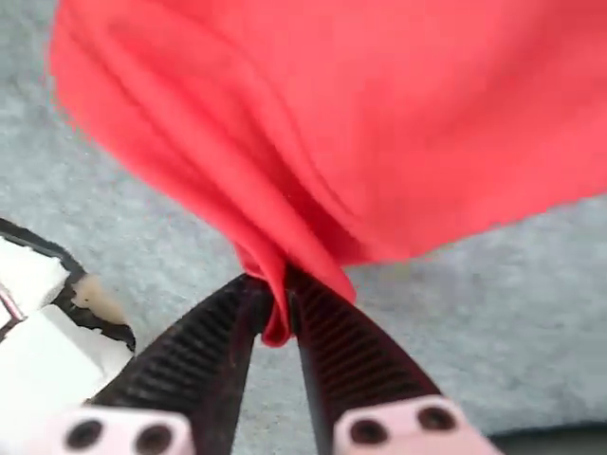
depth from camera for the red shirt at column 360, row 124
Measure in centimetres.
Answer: 11.0 centimetres, roughly.
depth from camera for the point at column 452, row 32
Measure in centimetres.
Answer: 9.3 centimetres, roughly.
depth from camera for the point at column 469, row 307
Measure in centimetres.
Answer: 13.3 centimetres, roughly.
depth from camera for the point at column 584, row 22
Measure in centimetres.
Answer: 8.5 centimetres, roughly.
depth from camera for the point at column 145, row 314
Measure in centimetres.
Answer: 19.6 centimetres, roughly.
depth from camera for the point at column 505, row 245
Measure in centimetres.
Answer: 11.6 centimetres, roughly.
